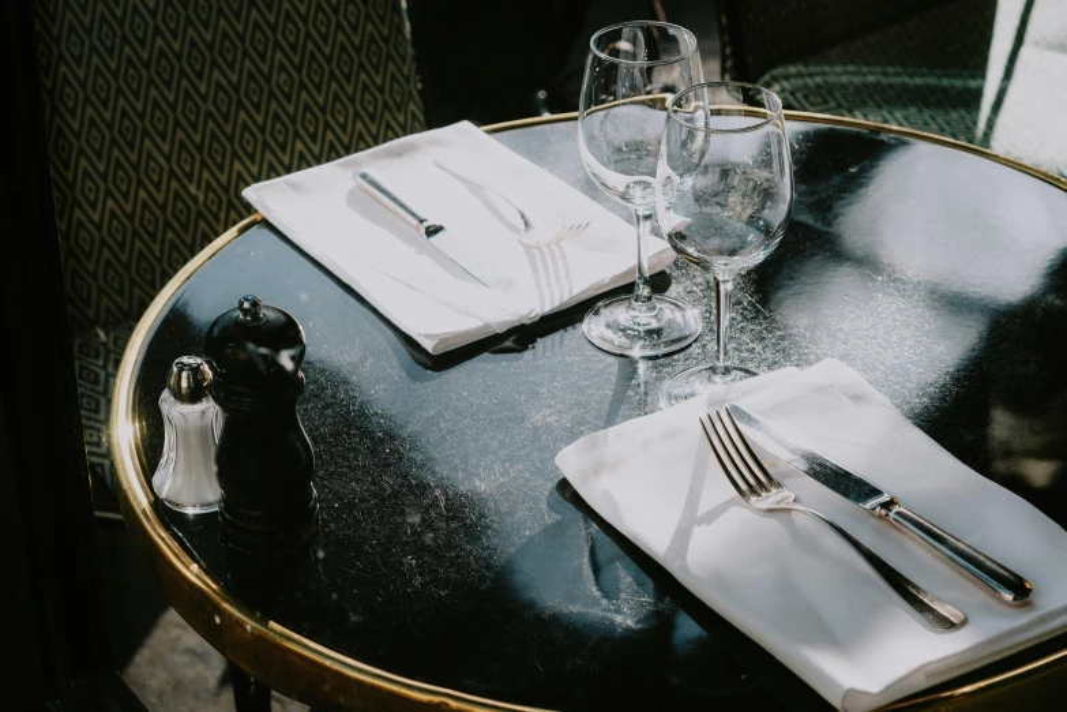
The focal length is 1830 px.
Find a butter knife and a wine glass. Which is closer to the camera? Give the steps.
Butter knife: at (893, 513), depth: about 87.3 cm
Wine glass: at (630, 167), depth: about 102.9 cm
Comparison: 87.3 < 102.9
Closer to the camera: butter knife
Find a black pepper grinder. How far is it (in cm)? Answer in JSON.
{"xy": [262, 428], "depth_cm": 88.0}
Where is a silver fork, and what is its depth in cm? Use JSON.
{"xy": [785, 499], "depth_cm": 89.0}
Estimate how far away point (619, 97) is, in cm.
102.3
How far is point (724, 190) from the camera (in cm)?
91.9
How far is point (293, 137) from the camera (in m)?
1.55
